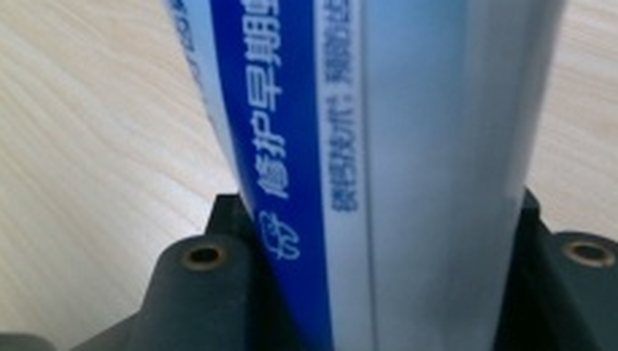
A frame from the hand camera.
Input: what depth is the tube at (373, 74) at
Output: 5.4 cm
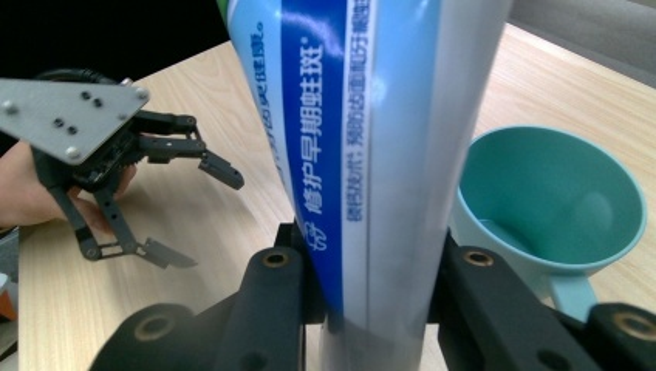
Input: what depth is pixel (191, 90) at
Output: 43.4 cm
